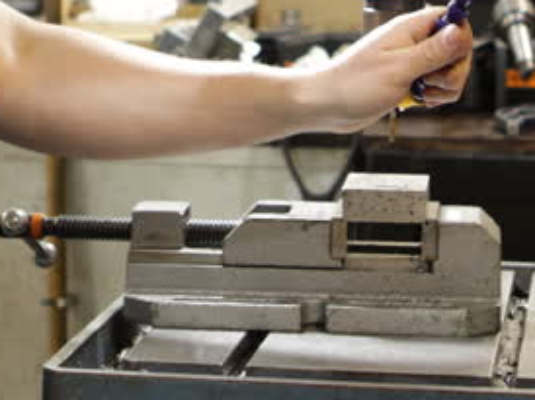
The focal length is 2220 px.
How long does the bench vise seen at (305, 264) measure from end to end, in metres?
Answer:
0.41 metres
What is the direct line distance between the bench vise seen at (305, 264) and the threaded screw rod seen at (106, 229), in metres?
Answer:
0.19 metres
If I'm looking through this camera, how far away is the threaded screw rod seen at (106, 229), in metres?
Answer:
1.90 metres
